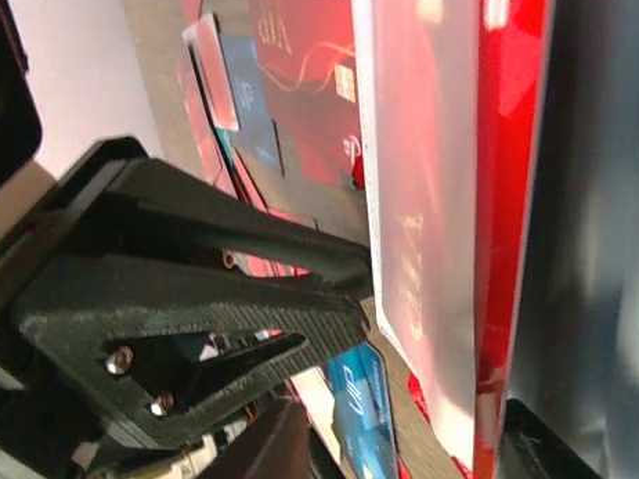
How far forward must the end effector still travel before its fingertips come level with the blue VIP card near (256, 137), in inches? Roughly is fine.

6 in along the approach axis.

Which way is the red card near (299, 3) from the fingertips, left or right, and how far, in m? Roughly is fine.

About 0.03 m to the left, I think.

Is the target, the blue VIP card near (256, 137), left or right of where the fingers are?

Left.

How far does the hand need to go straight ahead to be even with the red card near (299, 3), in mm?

Still 92 mm.

